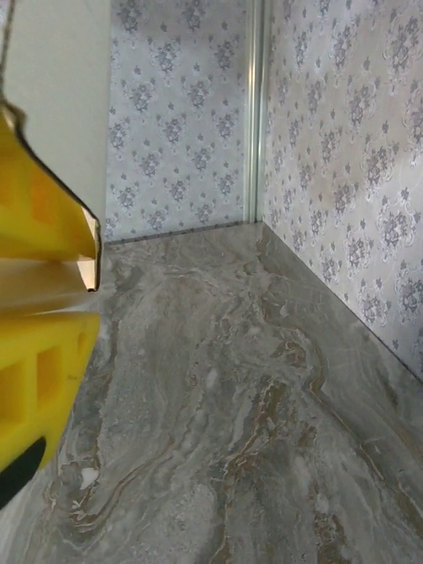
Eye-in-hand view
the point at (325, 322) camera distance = 0.537 metres
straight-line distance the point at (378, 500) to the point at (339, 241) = 0.363 metres
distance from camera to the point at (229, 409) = 0.415 metres
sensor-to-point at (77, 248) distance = 0.078 metres
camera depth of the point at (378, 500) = 0.324 metres
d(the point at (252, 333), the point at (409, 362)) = 0.214 metres
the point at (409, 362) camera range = 0.453 metres
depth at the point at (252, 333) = 0.523 metres
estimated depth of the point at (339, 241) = 0.555 metres
